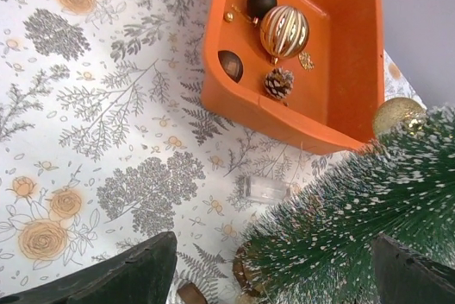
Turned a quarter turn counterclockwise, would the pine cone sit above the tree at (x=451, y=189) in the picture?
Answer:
no
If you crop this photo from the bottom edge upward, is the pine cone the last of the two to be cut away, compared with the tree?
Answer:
yes
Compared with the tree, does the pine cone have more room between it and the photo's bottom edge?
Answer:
yes
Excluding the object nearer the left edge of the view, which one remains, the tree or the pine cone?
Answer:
the tree
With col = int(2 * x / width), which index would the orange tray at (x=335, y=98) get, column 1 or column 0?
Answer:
column 1
